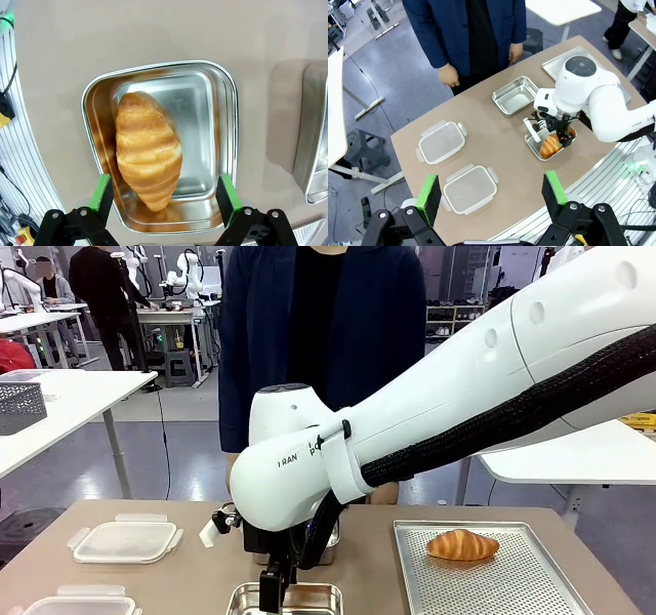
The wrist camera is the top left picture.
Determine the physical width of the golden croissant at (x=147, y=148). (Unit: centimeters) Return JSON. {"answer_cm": 6.7}
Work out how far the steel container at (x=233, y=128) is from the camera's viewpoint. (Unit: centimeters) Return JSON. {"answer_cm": 14.7}
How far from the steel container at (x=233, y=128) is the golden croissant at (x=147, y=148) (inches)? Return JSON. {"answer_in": 3.1}
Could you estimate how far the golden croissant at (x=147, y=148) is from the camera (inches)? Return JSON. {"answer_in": 6.7}
